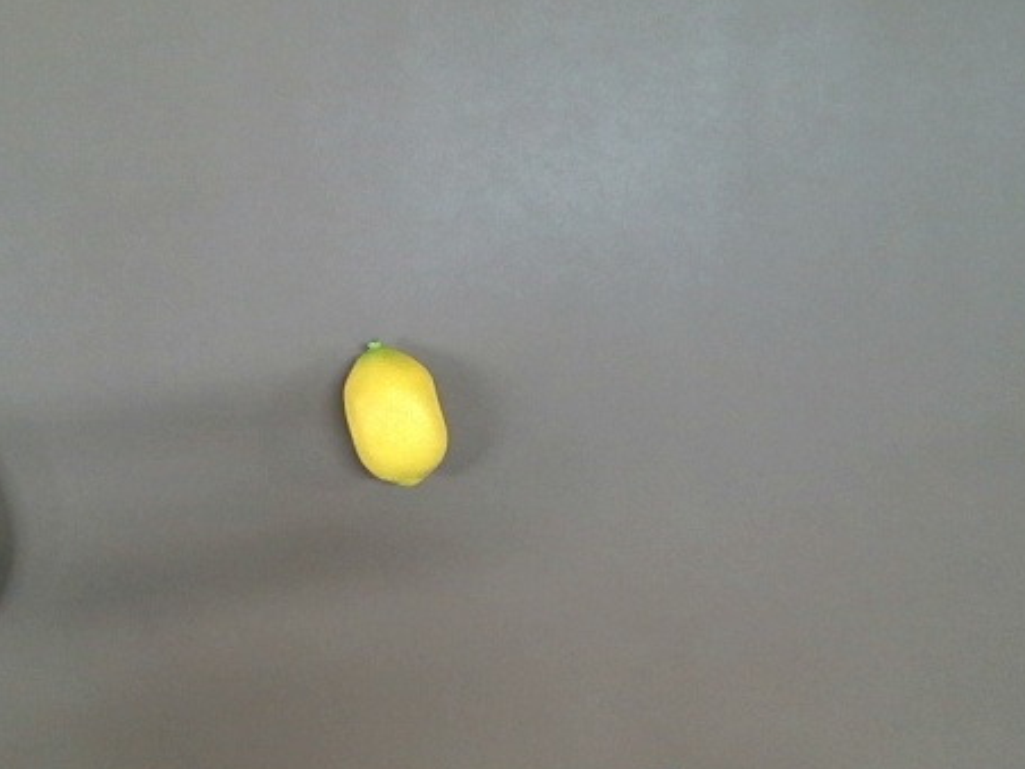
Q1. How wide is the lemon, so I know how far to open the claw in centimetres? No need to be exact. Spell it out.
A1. six centimetres

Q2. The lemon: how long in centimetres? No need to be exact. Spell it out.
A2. ten centimetres

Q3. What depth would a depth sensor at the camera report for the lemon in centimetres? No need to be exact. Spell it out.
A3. fifty-three centimetres

